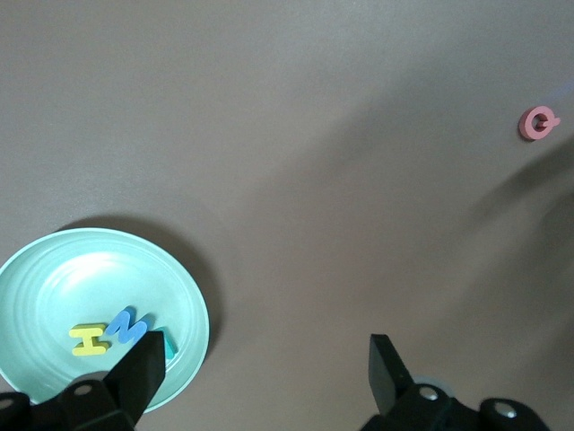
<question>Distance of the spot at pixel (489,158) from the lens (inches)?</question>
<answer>It's roughly 14.2in from the lens.</answer>
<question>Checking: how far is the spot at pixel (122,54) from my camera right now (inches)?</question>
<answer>Depth: 11.7in.</answer>
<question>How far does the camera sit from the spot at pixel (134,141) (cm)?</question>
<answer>Somewhere near 31.3cm.</answer>
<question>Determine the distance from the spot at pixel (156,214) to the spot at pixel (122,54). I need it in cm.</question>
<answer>Roughly 14.2cm in a straight line.</answer>
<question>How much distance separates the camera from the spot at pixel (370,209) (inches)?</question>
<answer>14.0in, roughly.</answer>
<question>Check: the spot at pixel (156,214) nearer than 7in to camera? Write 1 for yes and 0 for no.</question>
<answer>0</answer>
